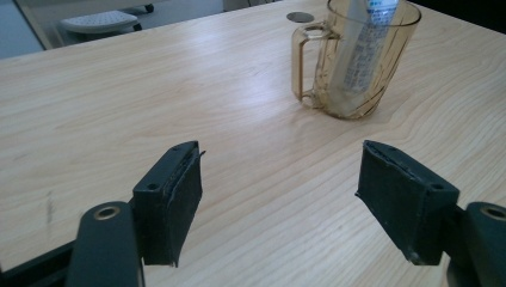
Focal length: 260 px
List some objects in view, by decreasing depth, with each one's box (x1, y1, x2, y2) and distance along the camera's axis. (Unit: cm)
gray office chair: [61, 5, 154, 35], 163.8 cm
amber plastic mug: [292, 0, 421, 120], 22.5 cm
white tube: [328, 0, 399, 110], 21.6 cm

